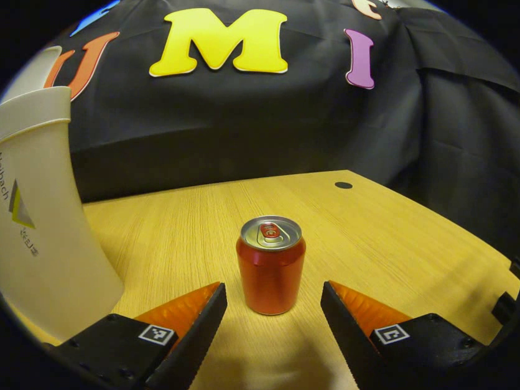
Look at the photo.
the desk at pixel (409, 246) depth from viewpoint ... 29.6 cm.
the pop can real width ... 5.5 cm.
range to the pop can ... 15.1 cm.
